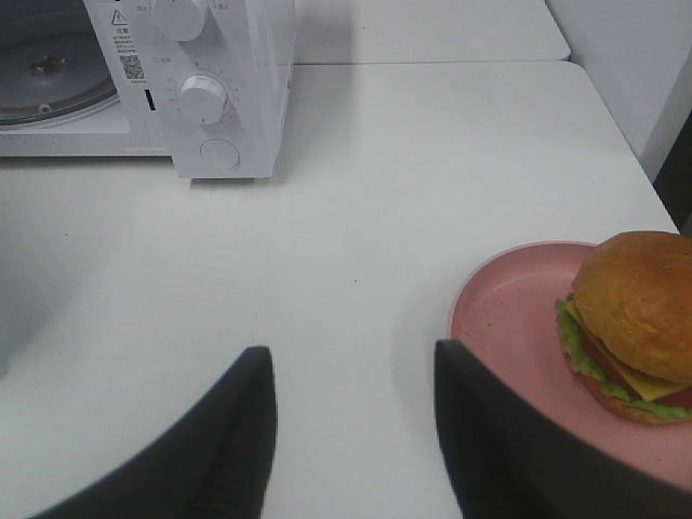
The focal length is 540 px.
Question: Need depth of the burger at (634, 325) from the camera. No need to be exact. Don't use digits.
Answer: three hundred seventeen millimetres

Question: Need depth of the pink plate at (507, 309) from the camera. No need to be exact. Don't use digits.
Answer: four hundred eighteen millimetres

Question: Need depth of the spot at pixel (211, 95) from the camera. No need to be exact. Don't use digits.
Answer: four hundred thirty-four millimetres

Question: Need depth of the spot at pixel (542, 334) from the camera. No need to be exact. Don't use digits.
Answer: four hundred three millimetres

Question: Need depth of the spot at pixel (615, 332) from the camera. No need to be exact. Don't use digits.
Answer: three hundred twenty-five millimetres

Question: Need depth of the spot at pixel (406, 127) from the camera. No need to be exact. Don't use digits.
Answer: five hundred ninety-eight millimetres

